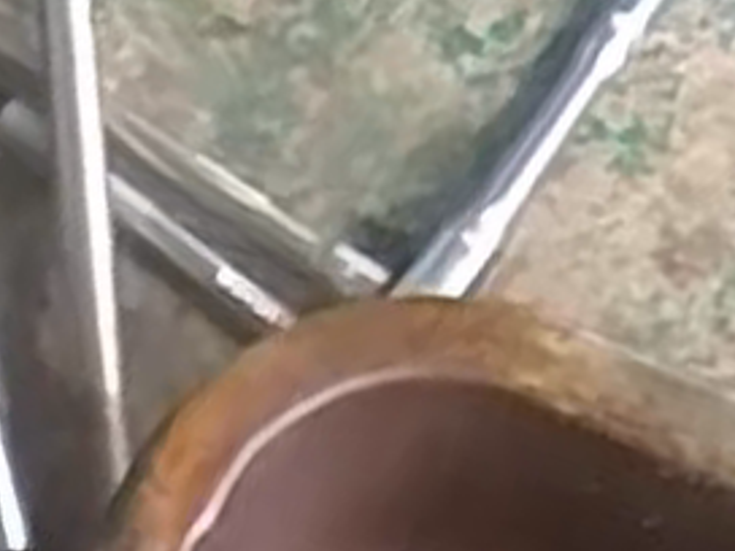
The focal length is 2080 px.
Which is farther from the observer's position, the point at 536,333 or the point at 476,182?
the point at 476,182

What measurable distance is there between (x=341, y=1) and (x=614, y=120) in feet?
0.280

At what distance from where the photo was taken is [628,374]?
17.51 inches

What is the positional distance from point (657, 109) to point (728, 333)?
68 mm

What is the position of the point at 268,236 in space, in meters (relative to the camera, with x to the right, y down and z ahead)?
(-0.026, -0.010, 0.550)

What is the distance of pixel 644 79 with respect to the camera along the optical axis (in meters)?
0.593

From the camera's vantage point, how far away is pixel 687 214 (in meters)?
0.577

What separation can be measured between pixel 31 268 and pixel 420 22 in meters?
0.136

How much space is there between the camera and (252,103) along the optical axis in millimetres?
581

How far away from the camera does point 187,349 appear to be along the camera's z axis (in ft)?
1.799

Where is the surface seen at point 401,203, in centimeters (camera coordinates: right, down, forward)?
(0.9, -2.0, 57.2)

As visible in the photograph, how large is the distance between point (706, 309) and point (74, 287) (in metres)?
0.171

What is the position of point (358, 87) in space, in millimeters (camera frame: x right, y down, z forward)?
(-3, -53, 586)

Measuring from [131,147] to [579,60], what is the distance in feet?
0.410

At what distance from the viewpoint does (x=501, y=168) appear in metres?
0.558

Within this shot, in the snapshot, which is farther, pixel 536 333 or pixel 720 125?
pixel 720 125

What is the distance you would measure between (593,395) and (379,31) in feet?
0.605

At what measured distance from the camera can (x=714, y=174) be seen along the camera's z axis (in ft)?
1.907

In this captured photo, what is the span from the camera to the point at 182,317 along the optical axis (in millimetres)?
550

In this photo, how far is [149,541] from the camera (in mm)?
422
